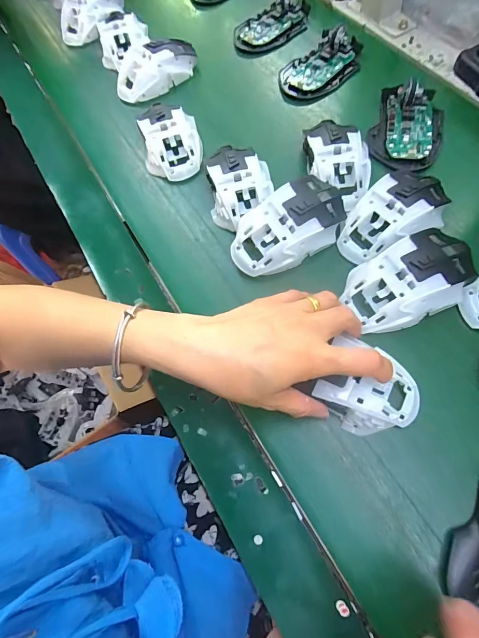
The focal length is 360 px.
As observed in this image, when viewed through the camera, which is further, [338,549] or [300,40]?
[300,40]

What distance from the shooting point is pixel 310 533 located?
0.261 meters

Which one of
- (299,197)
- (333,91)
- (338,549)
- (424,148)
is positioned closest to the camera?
(338,549)

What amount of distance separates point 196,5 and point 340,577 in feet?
2.397

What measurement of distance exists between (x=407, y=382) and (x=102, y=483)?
0.325 meters

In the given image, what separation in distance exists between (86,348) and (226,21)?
1.700 ft

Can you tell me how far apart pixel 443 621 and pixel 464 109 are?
0.463m

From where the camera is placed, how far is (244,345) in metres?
0.228

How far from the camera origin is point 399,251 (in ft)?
0.952

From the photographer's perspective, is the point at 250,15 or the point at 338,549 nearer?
the point at 338,549

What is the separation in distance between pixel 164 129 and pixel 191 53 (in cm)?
16.1

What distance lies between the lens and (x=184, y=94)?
18.44 inches

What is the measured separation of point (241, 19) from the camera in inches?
19.69

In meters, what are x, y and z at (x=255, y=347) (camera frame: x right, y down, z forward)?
(0.010, 0.018, 0.229)

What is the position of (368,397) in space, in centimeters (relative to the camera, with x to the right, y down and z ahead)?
(9.5, 5.8, 26.1)

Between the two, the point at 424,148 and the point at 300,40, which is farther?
the point at 300,40

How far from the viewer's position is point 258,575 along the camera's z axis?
25.1 centimetres

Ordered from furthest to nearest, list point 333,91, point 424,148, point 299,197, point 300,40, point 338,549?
point 300,40 > point 333,91 > point 424,148 > point 299,197 > point 338,549

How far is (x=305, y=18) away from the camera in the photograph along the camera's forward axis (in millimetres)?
490

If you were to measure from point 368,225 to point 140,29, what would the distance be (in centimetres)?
43.6

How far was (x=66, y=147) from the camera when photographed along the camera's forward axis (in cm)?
44.9

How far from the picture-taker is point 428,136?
374mm

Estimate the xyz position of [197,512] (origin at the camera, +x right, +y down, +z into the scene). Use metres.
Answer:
(-0.048, 0.220, 0.405)
